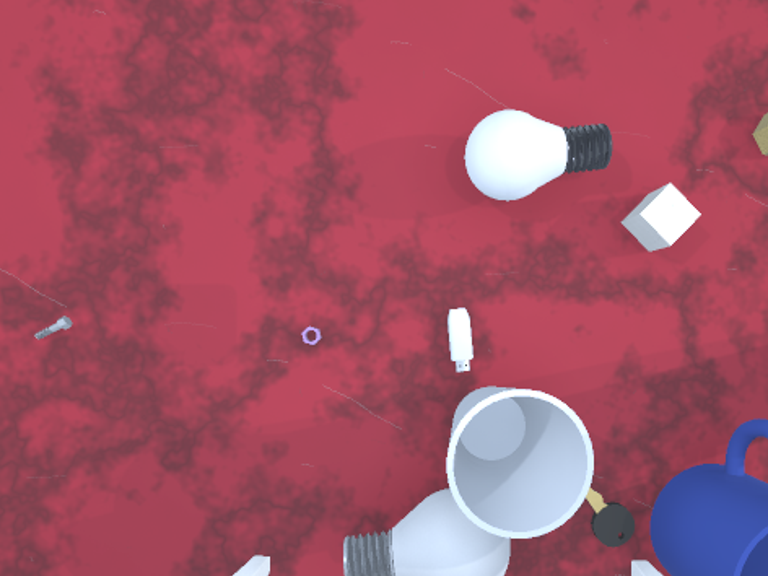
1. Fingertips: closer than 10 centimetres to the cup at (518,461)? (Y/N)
N
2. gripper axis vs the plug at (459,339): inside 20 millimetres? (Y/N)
N
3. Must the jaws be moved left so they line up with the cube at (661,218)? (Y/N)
N
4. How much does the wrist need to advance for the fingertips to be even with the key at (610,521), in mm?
I'd say 155 millimetres.
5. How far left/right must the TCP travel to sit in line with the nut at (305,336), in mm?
Maybe 85 millimetres left.
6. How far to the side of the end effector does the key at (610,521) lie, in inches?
Just about 3.9 inches right.
